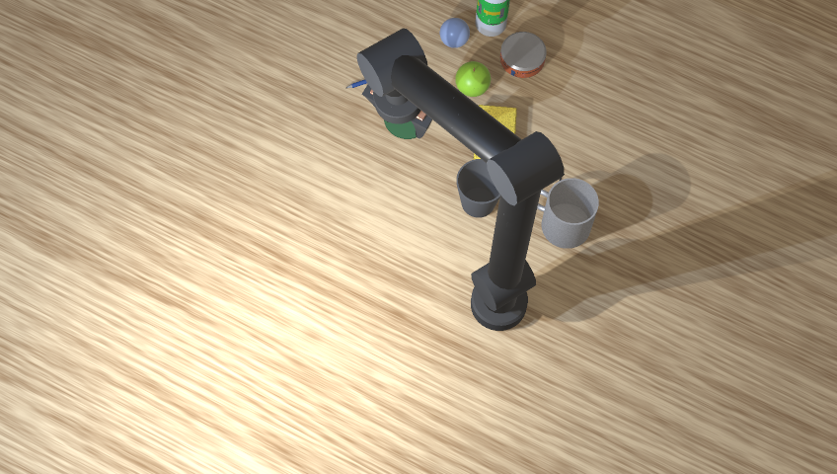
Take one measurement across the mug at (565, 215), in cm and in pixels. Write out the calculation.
True size ≈ 12.5 cm
Opposite edges: (559, 246), (574, 177)
Size in the image = √((574 − 559)² + (246 − 177)²) = 71 px
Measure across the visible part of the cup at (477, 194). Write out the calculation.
True size ≈ 9.8 cm
Opposite edges: (464, 164), (487, 214)
Size in the image = √((487 − 464)² + (214 − 164)²) = 55 px
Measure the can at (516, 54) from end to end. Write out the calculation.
True size ≈ 8.3 cm
Opposite edges: (500, 54), (545, 54)
Size in the image = 545 − 500 = 45 px
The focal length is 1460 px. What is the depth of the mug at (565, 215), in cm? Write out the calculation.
Depth = focal length × true size ÷ size in the image = 1460 × 12.5 ÷ 71 = 257.0 cm
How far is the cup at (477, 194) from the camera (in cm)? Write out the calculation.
Depth = focal length × true size ÷ size in the image = 1460 × 9.8 ÷ 55 = 260.1 cm
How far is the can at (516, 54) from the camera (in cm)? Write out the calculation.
Depth = focal length × true size ÷ size in the image = 1460 × 8.3 ÷ 45 = 269.3 cm
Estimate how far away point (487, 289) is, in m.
2.417
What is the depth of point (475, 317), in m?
2.546
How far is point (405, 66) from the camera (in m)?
2.177
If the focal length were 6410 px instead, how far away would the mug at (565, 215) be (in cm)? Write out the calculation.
Depth = focal length × true size ÷ size in the image = 6410 × 12.5 ÷ 71 = 1128.5 cm
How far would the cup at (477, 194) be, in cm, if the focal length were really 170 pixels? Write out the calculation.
Depth = focal length × true size ÷ size in the image = 170 × 9.8 ÷ 55 = 30.3 cm
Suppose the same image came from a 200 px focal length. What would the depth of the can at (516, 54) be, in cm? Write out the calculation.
Depth = focal length × true size ÷ size in the image = 200 × 8.3 ÷ 45 = 36.9 cm
